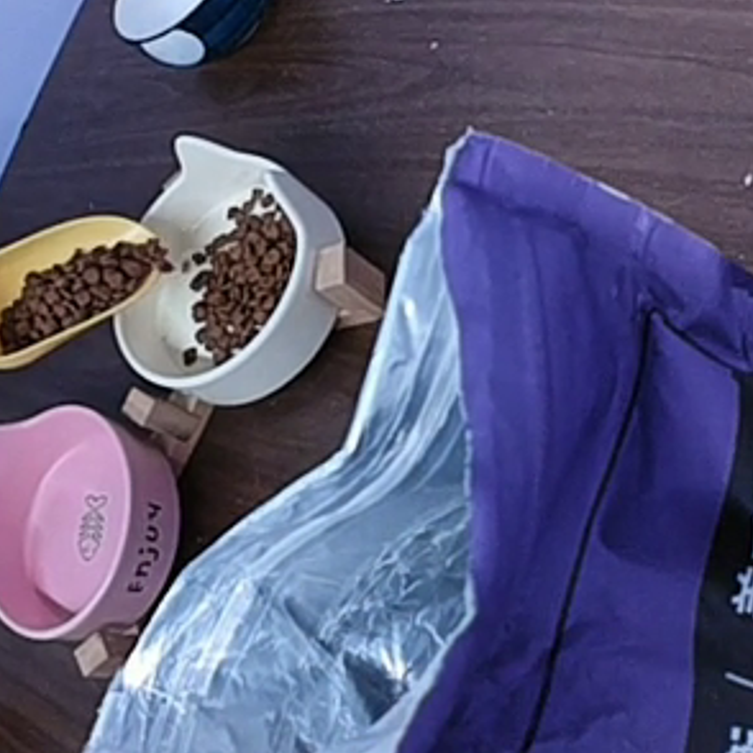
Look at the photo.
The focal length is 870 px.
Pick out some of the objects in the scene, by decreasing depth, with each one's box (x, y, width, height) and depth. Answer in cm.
white cat bowl: [115, 136, 228, 269]; 46.4 cm
wooden bowl stand: [74, 246, 313, 433]; 45.8 cm
brown kibble: [190, 190, 105, 174]; 43.9 cm

